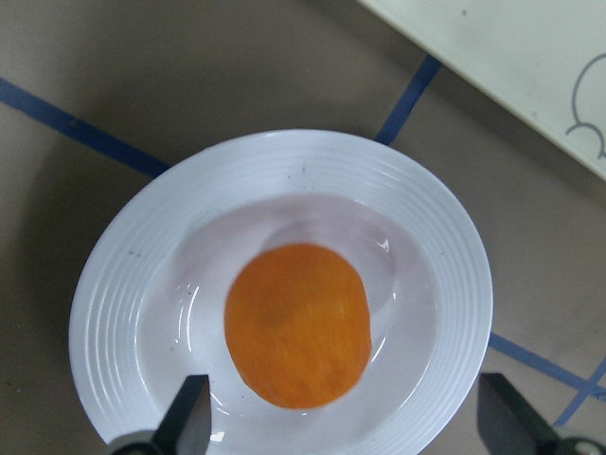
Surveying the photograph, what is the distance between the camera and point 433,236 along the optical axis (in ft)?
0.788

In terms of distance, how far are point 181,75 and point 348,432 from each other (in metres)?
0.230

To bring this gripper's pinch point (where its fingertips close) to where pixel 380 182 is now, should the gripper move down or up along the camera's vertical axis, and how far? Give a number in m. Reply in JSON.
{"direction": "up", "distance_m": 0.081}

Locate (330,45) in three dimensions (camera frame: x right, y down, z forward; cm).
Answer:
(1.2, -9.4, 22.6)

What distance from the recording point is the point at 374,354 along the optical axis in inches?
10.86

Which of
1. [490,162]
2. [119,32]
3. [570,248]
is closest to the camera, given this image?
[119,32]

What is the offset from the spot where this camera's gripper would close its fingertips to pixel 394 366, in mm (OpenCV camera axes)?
(43, 29, 114)

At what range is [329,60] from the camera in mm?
228

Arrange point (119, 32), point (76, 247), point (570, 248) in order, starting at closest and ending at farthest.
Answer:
point (119, 32)
point (76, 247)
point (570, 248)

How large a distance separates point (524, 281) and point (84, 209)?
27.0cm

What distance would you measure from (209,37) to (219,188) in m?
0.075

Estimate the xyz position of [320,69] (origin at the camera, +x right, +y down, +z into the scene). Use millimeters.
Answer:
(7, -82, 229)

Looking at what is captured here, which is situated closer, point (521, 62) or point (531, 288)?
point (521, 62)

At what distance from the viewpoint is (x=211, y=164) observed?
0.667ft

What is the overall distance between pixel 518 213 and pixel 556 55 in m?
0.094

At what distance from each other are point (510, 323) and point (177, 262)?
223mm

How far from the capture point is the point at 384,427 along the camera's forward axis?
0.917 feet

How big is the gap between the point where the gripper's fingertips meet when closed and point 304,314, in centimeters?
7.2

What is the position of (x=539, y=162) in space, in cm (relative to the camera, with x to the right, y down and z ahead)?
(14.2, -3.9, 26.8)

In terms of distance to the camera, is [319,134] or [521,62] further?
[521,62]

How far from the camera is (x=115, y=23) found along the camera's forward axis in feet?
0.672

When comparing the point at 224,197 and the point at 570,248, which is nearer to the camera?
the point at 224,197

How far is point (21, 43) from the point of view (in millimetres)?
200

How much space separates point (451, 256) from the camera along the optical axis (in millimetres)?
245

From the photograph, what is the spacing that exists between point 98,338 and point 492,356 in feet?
0.818

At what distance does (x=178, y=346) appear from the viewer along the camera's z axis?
0.786 feet

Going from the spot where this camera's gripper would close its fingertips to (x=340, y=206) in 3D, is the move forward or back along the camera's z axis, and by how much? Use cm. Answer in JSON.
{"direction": "forward", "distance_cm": 6.8}
